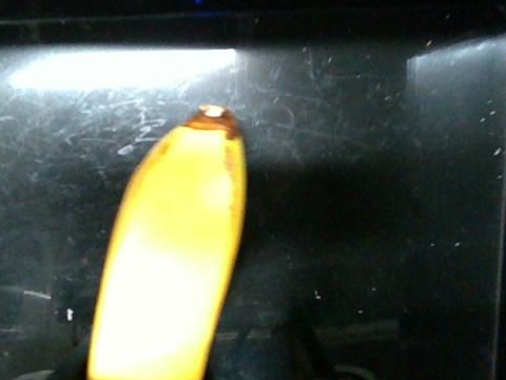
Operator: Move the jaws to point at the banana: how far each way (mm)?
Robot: Left by 4 millimetres; up by 46 millimetres
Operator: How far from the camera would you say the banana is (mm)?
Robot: Approximately 107 millimetres
